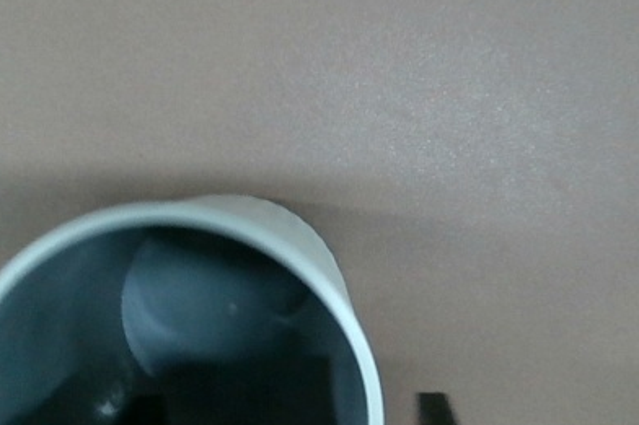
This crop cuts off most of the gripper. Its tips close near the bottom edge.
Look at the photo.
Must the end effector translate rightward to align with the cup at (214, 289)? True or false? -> false
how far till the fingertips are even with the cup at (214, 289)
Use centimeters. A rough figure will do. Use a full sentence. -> The forward distance from the fingertips along the gripper's pointing direction to the cup at (214, 289) is 4 centimeters.
